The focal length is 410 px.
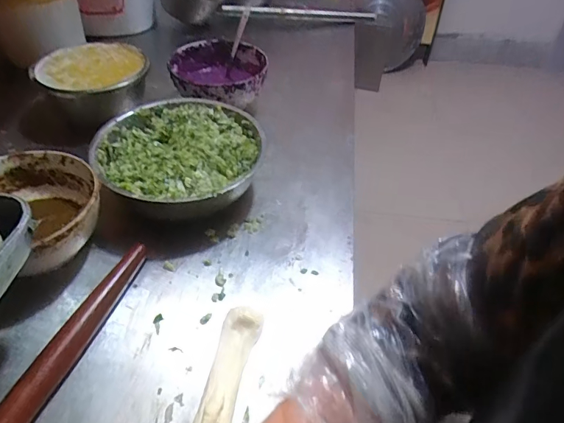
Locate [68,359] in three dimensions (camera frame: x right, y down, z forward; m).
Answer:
(-0.224, 0.155, 0.435)

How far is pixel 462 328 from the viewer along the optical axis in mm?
271

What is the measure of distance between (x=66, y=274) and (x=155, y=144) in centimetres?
23.7

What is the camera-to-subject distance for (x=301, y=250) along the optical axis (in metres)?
0.55

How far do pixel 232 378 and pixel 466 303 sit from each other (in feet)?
0.82

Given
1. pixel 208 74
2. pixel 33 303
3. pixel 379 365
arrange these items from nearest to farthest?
pixel 379 365, pixel 33 303, pixel 208 74

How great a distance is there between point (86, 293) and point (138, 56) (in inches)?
19.23

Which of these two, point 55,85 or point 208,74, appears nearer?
point 55,85

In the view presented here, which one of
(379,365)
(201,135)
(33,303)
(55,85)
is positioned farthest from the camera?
(55,85)

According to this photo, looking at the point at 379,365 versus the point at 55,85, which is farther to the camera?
the point at 55,85

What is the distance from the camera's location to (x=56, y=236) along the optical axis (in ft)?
1.47

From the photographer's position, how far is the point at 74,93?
2.246ft

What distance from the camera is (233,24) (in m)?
1.17

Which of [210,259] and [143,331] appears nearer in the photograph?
[143,331]

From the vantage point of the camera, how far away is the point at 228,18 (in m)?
1.16

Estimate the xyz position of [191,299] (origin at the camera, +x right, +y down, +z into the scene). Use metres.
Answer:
(-0.108, 0.106, 0.496)

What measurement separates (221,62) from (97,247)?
47.5cm

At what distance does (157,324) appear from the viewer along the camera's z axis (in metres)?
0.47

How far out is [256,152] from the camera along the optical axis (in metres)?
0.61

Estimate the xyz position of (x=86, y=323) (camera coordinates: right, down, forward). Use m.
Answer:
(-0.218, 0.124, 0.460)

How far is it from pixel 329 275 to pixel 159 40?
0.99 metres

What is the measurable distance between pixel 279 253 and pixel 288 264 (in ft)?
0.07

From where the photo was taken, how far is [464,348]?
27.0 cm
